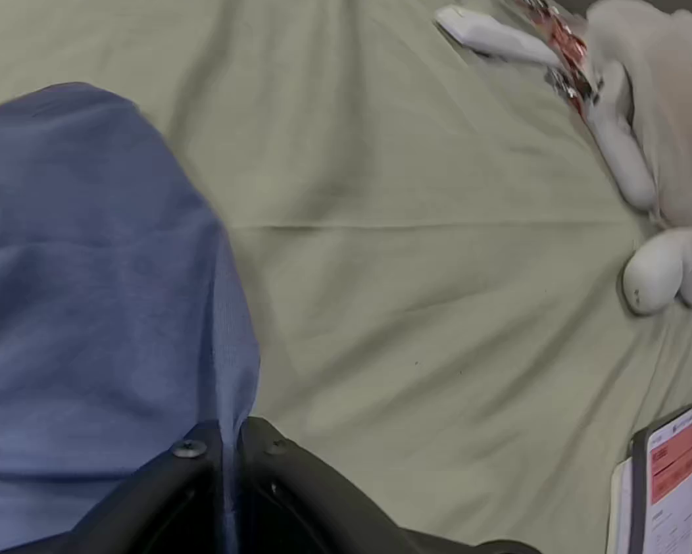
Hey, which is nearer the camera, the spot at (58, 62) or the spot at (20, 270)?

The spot at (20, 270)

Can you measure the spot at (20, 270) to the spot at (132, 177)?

5.8 cm

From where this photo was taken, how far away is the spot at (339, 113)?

17.9 cm

